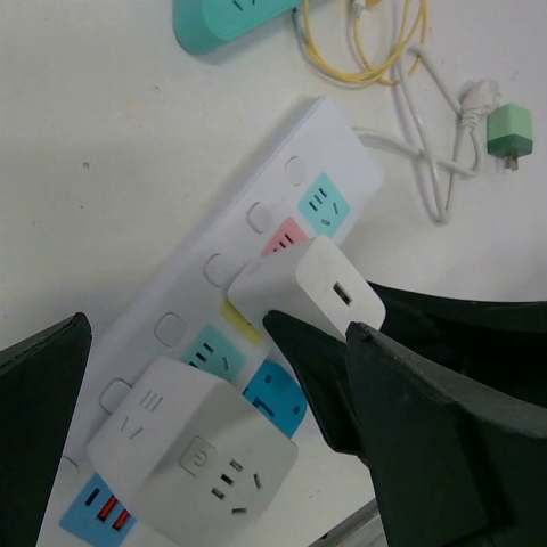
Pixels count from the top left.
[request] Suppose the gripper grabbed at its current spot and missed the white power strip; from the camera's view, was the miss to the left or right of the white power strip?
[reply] Left
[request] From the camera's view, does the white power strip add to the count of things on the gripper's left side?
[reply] No
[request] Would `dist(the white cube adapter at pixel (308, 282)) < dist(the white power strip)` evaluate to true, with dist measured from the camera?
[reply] Yes
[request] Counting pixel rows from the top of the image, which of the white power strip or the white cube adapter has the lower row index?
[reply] The white power strip
